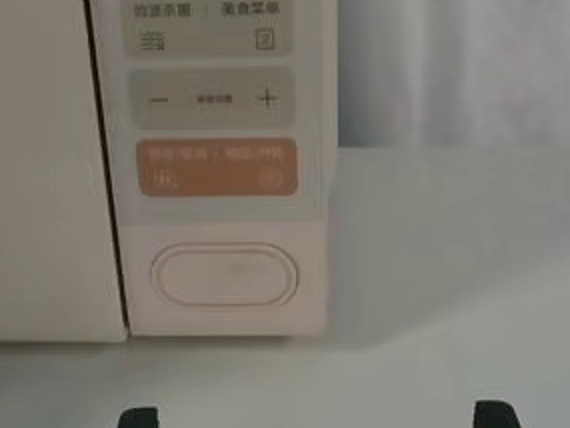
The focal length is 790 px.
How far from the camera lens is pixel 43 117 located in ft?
0.921

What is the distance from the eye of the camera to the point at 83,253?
0.306 meters

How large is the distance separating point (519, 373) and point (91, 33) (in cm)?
21.1

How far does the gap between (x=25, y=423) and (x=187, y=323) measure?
71 millimetres

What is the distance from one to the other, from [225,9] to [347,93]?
1.187 ft

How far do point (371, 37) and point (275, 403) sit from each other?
1.178 ft

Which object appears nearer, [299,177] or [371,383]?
[299,177]

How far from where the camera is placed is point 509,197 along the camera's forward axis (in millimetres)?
463

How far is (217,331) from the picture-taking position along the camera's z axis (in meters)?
0.321

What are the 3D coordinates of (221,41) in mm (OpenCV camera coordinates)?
(-22, -59, 265)

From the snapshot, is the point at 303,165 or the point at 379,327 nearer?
the point at 303,165

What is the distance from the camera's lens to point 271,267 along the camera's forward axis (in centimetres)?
30.6

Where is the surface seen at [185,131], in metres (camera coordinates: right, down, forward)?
(-0.036, -0.030, 0.281)

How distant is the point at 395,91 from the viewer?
24.05 inches

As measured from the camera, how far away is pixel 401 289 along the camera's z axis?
1.236ft

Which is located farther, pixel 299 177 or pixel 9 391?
pixel 9 391

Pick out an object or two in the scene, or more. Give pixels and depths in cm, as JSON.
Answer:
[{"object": "control panel", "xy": [225, 277], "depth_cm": 30.9}, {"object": "orange key", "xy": [221, 167], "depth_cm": 28.7}]

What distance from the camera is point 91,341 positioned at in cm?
32.7
